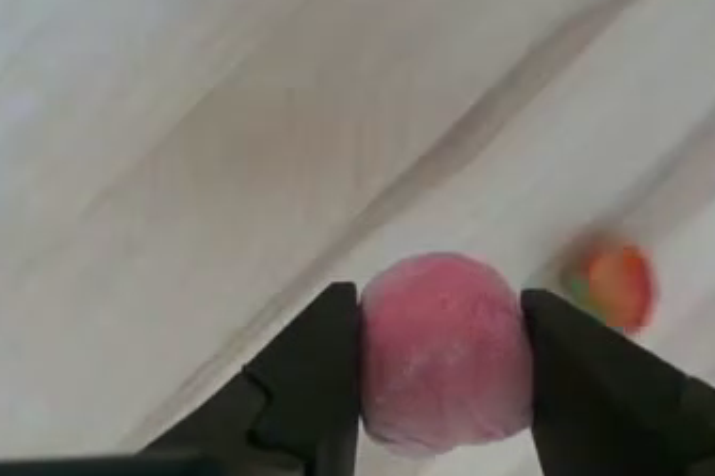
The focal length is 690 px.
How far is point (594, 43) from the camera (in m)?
0.171
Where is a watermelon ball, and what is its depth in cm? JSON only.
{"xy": [449, 348], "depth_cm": 8.7}
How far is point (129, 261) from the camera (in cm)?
16.4
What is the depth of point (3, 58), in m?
0.145
